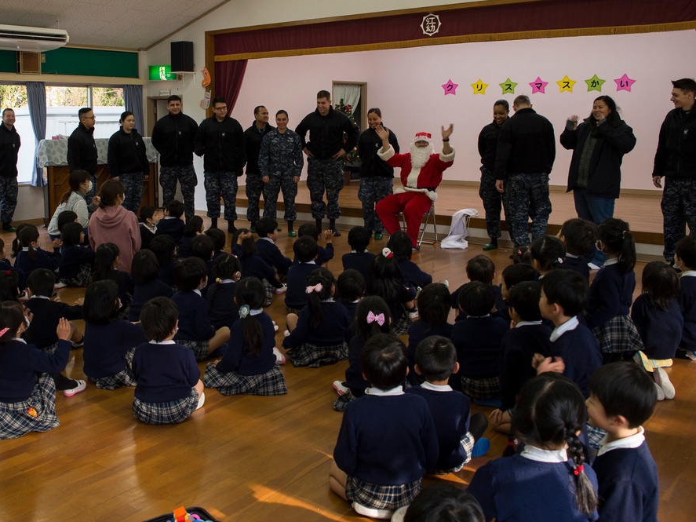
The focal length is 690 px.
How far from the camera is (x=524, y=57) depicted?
10.6 m

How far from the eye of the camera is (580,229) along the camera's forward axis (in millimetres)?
4095

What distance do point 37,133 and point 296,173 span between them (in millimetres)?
3891

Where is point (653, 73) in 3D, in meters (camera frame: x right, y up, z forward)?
(4.22, 2.59, 9.60)

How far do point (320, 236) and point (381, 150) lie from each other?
1277 mm

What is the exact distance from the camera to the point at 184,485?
273 centimetres

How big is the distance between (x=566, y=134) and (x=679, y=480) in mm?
4383

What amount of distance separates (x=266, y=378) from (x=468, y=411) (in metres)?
1.34

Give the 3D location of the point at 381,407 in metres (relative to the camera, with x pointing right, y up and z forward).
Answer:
(0.12, -0.51, 2.40)

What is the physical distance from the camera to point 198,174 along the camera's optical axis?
395 inches

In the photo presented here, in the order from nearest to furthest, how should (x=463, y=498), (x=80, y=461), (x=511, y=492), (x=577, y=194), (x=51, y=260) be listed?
(x=463, y=498) → (x=511, y=492) → (x=80, y=461) → (x=51, y=260) → (x=577, y=194)

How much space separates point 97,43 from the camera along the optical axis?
31.8 feet

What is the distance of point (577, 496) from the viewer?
1.80 metres

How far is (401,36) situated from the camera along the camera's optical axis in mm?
7659

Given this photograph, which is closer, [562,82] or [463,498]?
[463,498]

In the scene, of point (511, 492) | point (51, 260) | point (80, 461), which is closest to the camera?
point (511, 492)

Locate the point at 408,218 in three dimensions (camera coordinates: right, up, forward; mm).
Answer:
(619, 434, 7100)

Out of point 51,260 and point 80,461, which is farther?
point 51,260

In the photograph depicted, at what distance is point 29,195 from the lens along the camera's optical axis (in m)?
9.11

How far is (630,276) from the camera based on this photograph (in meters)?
3.81

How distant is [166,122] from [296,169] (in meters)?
1.60

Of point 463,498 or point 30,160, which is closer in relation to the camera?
point 463,498

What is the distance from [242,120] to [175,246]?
21.0ft
